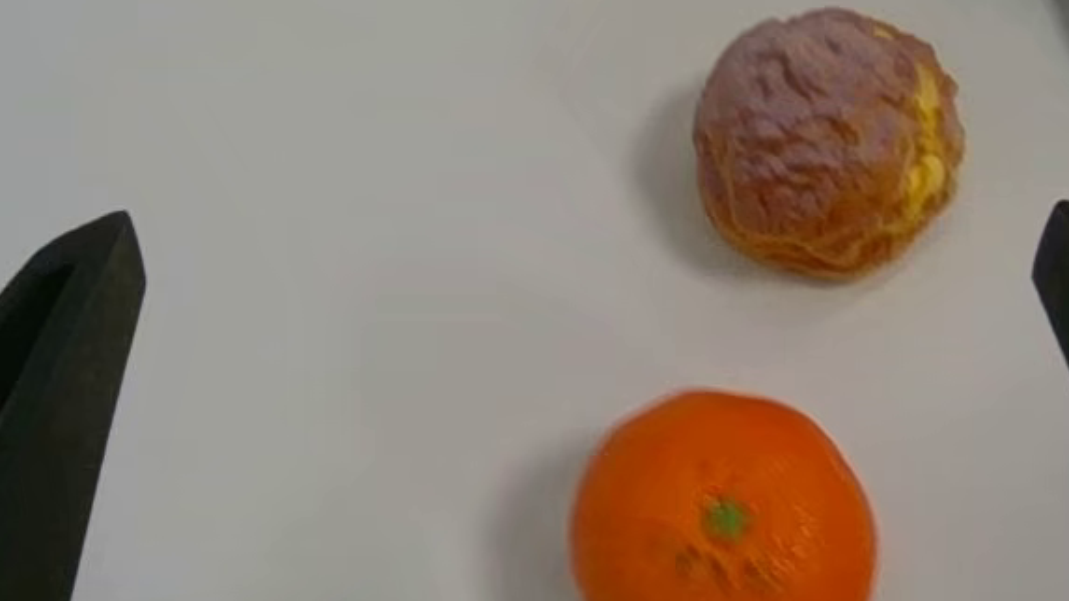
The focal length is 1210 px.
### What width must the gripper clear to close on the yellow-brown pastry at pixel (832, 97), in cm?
Probably around 7.3 centimetres.

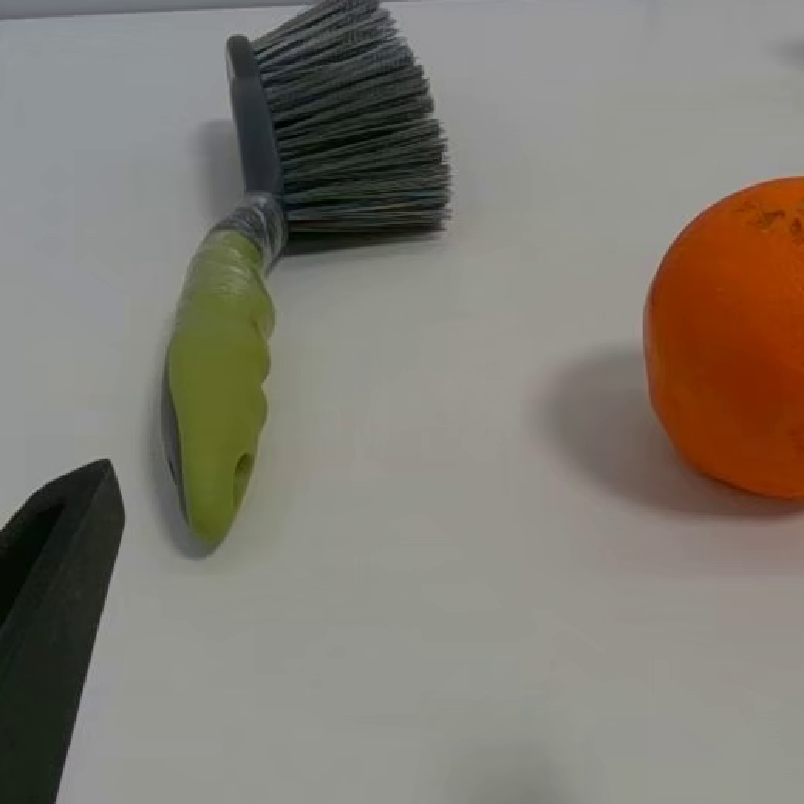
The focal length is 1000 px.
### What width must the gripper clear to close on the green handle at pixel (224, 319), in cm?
Probably around 2.6 centimetres.

